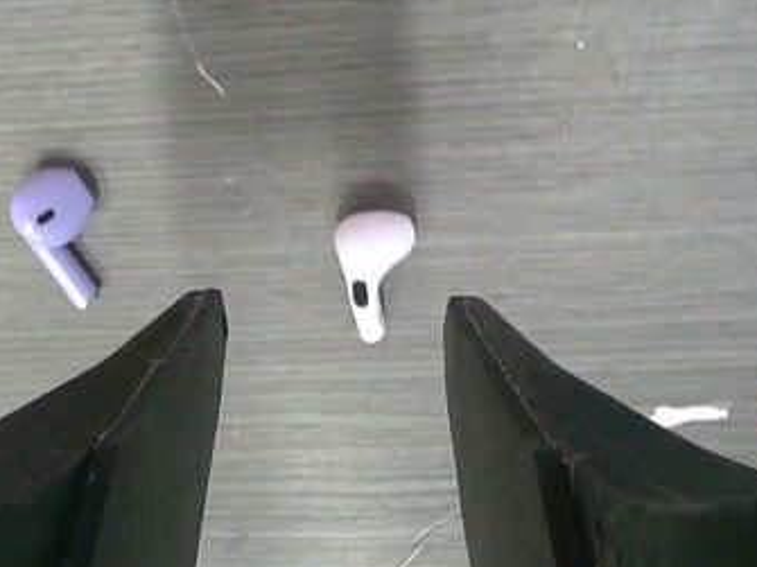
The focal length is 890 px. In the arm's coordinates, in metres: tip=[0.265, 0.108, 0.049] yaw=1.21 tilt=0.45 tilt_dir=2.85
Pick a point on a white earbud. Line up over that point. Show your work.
White earbud: at (373, 242)
Spot straight below the gripper: (340, 226)
Offset right in the image ≈ 0.006 m
Offset up in the image ≈ -0.003 m
Image right, in the arm's axes = (cos(yaw), sin(yaw)) = (cos(1.21), sin(1.21)) = (0.353, 0.936)
Image up, in the arm's axes = (-sin(yaw), cos(yaw)) = (-0.936, 0.353)
Move = offset right × image right + offset up × image up = 0.006 × (0.353, 0.936) + (-0.003) × (-0.936, 0.353) = (0.005, 0.005) m
Target = tip + move = (0.265, 0.108) + (0.005, 0.005) = (0.270, 0.113) m
Distance to move = √(0.005² + 0.005²) = 0.007 m
Lined up to begin with (within 0.02 m)? 0.007 < 0.02, so yes
